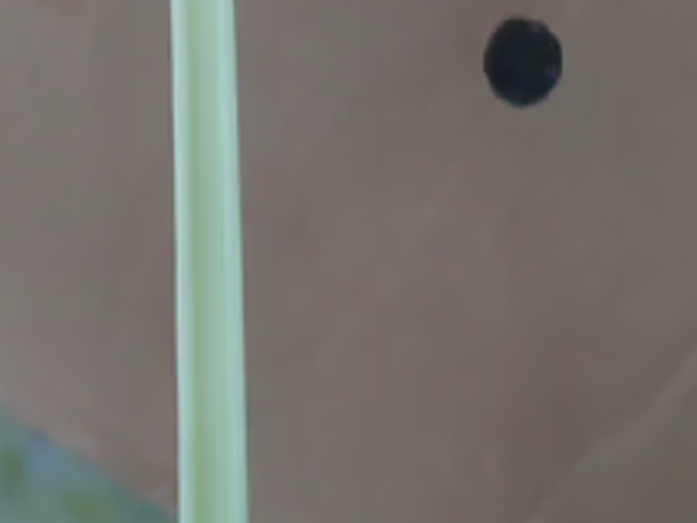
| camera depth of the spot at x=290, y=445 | 43.7cm. |
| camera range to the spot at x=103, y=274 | 42.3cm. |
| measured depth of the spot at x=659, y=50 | 40.9cm. |
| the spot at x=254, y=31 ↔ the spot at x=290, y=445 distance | 12.2cm. |
